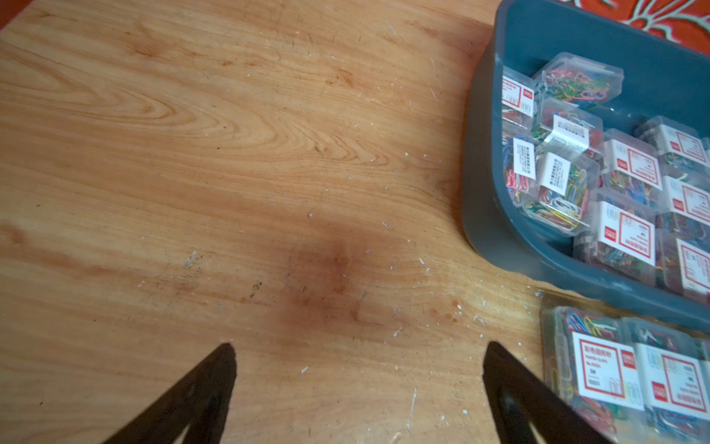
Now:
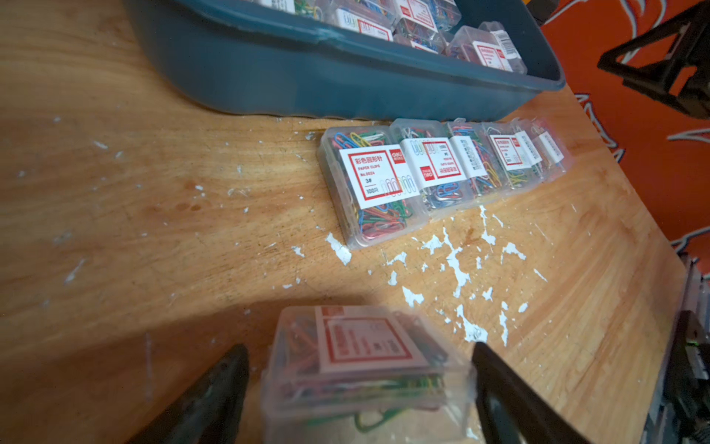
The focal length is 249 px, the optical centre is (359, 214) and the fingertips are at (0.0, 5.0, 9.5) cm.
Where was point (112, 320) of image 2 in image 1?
[404, 370]
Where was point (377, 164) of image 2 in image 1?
[605, 359]
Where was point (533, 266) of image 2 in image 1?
out of view
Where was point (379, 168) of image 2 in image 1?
[606, 364]
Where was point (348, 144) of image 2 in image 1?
[579, 327]
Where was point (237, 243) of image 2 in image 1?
[470, 357]
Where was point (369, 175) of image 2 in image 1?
[595, 367]
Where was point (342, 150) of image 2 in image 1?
[575, 333]
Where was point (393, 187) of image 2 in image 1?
[616, 389]
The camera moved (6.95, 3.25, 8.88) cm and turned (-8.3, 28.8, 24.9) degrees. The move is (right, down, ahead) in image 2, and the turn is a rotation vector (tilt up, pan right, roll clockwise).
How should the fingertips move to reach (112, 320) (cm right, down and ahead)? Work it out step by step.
In image 1: (404, 370)
Lens distortion: small
Corrected for the turn = (404, 370) rotated by (8.3, -28.8, -24.9) degrees = (331, 317)
Parallax in x = 331 − 112 = 219 px
Pixels from centre = 331 − 359 = -28 px
Depth = (focal length × move right − pixels from centre × move ahead) ÷ parallax = (249 × 6.95 − (-28) × 8.88) ÷ 219 = (1730.55 − (-248.64)) ÷ 219 = 1979.19 ÷ 219 = 9.0 cm
Right of the camera ≈ -9.0 cm
Down from the camera ≈ 3.6 cm
From the fingertips = (right, down, depth) − fingertips = (-9.0, 3.6, 9.0) − (0.0, 5.0, 9.5) = (-9.0, -1.4, -0.5) cm
Would closing now pinch that exact spot? no
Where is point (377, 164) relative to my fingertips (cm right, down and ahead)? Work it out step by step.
In image 1: (605, 359)
Lens distortion: small
Corrected for the turn = (605, 359) rotated by (8.3, -28.8, -24.9) degrees = (445, 225)
Parallax in x = 445 − 377 = 68 px
Pixels from centre = 445 − 359 = 86 px
Depth = (focal length × move right − pixels from centre × move ahead) ÷ parallax = (249 × 6.95 − 86 × 8.88) ÷ 68 = (1730.55 − 763.68) ÷ 68 = 966.87 ÷ 68 = 14.2 cm
Right of the camera ≈ 1.0 cm
Down from the camera ≈ -2.7 cm
From the fingertips = (right, down, depth) − fingertips = (1.0, -2.7, 14.2) − (0.0, 5.0, 9.5) = (1.0, -7.7, 4.7) cm
Would closing now pinch that exact spot? no
